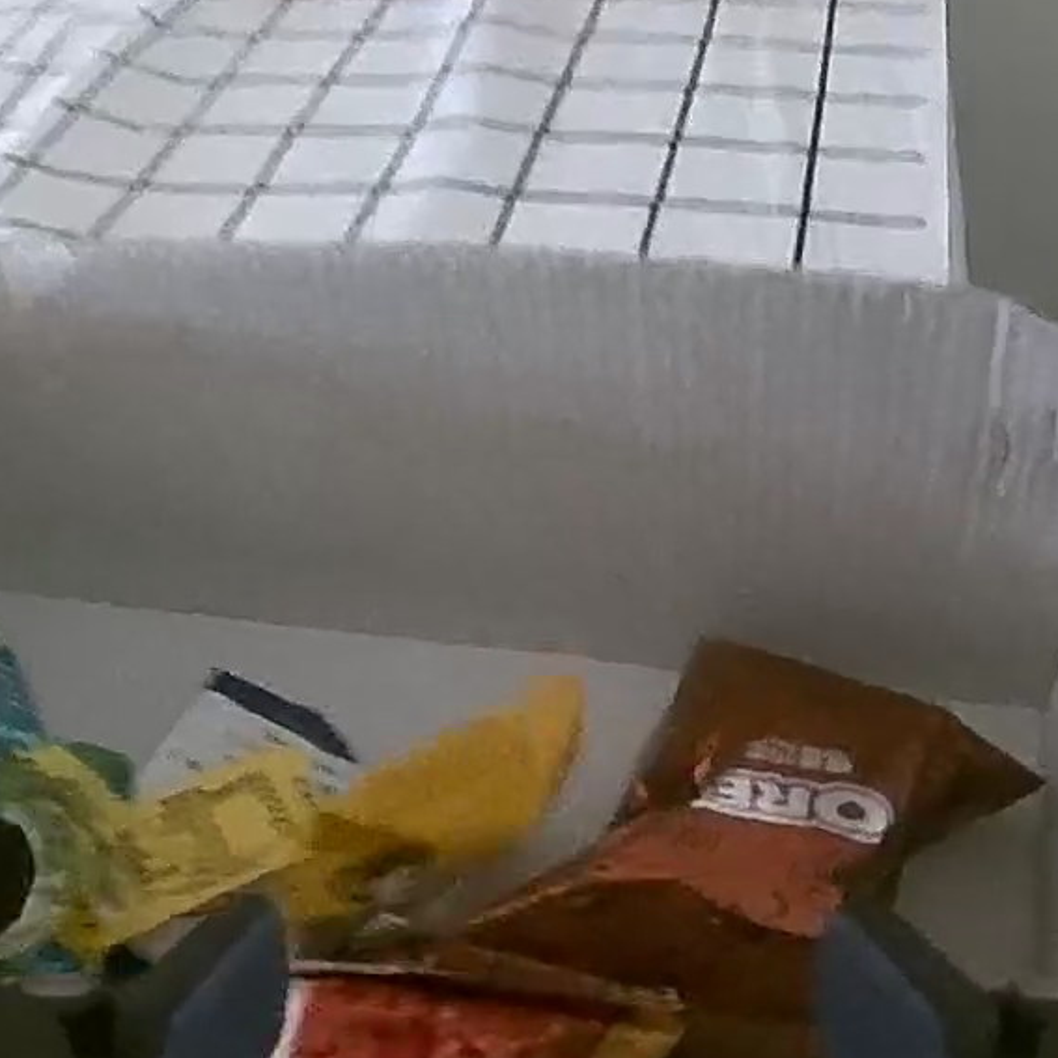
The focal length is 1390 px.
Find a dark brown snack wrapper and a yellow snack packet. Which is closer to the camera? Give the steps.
Dark brown snack wrapper: pixel (790, 784), depth ≈ 22.4 cm
Yellow snack packet: pixel (478, 784), depth ≈ 25.0 cm
Depths: 22.4 < 25.0
Closer: dark brown snack wrapper
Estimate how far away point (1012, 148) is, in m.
0.766
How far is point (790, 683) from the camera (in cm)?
25.0
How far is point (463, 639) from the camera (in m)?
0.314
